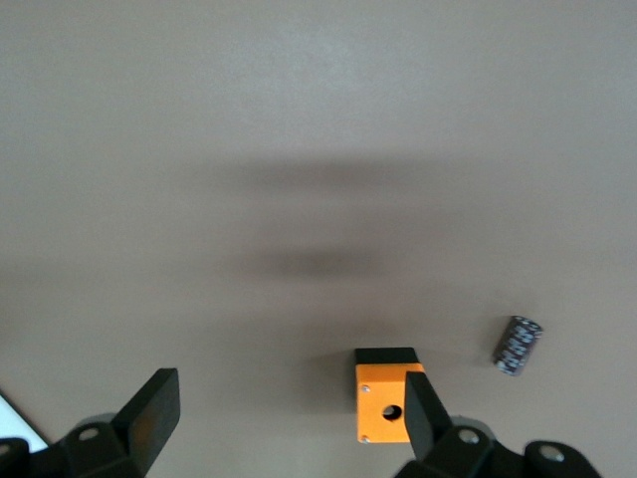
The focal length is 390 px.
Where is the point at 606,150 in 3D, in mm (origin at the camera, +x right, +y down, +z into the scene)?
(282, -89, 377)

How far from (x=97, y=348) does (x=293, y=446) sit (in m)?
0.271

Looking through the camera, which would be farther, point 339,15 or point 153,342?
point 153,342

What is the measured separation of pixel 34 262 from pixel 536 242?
545 millimetres

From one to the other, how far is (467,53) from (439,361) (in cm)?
33.2

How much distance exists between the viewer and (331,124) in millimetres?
371

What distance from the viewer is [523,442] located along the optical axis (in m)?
0.490

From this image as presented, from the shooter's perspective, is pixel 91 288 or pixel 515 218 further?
pixel 91 288

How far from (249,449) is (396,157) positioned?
0.408 m

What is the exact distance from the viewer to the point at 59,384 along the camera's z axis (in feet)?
1.539

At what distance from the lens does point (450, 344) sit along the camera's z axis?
445mm

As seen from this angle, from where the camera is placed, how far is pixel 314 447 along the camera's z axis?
49.5cm

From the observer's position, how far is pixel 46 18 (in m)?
0.346

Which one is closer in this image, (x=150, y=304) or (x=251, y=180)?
(x=251, y=180)

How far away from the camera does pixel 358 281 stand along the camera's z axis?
42.2 cm

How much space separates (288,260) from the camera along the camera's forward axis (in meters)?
0.415

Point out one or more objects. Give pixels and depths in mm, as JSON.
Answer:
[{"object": "small dark cylinder", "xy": [518, 345], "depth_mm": 419}]

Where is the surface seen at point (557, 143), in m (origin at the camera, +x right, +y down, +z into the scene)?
(0.233, -0.095, 0.375)
